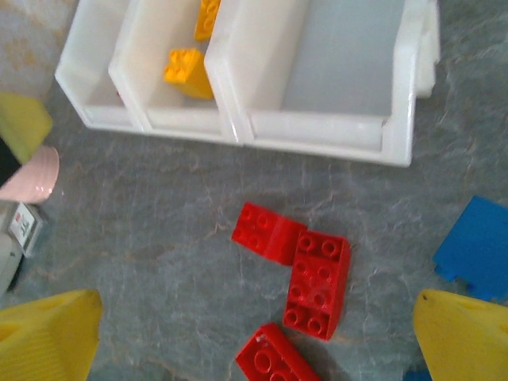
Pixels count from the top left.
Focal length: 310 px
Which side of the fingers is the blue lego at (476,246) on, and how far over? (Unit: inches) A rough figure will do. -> 4 inches right
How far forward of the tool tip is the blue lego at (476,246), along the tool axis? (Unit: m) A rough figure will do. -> Around 0.05 metres
